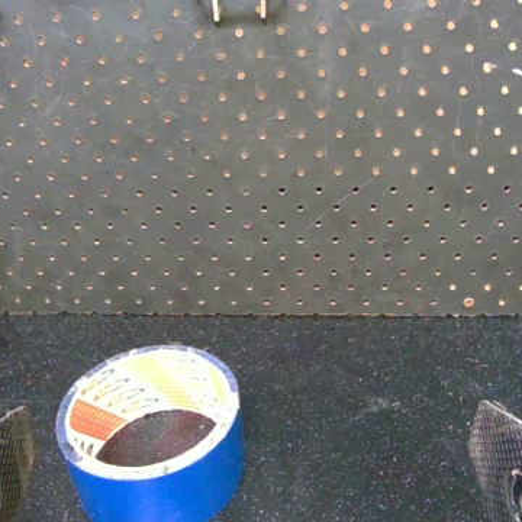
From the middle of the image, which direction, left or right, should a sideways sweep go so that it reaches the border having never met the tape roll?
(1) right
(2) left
(1) right
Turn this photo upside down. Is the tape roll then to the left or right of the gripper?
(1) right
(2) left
(1) right
